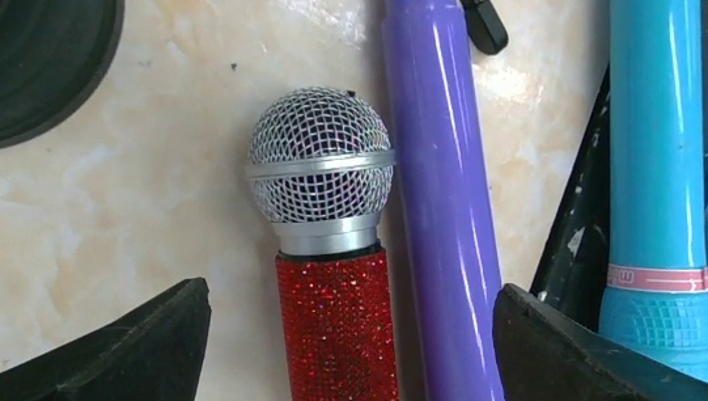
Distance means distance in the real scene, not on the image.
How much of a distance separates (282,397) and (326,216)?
0.088 m

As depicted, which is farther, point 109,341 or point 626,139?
point 626,139

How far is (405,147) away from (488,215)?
0.040 m

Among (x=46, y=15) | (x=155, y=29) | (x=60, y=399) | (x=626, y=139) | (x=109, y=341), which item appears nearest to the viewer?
(x=60, y=399)

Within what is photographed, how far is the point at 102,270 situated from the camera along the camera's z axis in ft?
0.674

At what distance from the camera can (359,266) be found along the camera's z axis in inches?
7.26

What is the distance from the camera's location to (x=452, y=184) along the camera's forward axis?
7.98 inches

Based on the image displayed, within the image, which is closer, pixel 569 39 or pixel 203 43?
pixel 203 43

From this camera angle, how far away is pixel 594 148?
24.8cm

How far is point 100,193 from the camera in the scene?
20.5 cm

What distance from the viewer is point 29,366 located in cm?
8.9

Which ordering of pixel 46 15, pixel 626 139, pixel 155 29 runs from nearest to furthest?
pixel 46 15 < pixel 155 29 < pixel 626 139

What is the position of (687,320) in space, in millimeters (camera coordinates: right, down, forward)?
(126, 45, 212)

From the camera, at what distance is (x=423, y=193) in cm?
20.5

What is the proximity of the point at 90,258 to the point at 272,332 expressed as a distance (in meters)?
0.073

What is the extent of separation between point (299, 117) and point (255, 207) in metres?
0.054

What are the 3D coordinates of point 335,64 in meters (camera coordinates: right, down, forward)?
(-0.007, -0.053, 0.223)

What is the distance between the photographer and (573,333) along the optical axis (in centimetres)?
10.6

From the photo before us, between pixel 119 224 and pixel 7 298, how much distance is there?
1.85 inches

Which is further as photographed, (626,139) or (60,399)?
(626,139)

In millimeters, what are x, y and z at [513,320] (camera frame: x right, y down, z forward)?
(36, 27, 129)

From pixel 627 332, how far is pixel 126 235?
0.642 ft

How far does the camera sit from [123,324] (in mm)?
110
